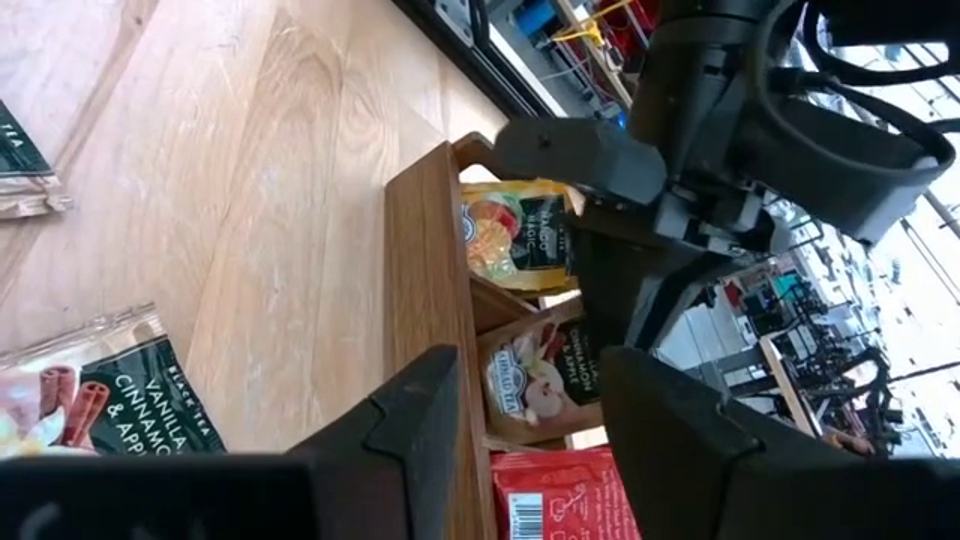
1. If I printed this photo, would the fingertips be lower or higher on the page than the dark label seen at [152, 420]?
higher
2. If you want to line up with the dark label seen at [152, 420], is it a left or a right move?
left
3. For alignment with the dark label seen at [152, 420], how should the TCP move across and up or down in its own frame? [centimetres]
left: 10.5cm / down: 3.2cm
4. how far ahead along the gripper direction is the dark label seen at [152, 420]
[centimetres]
1.8cm
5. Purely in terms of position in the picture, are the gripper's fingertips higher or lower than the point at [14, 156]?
lower
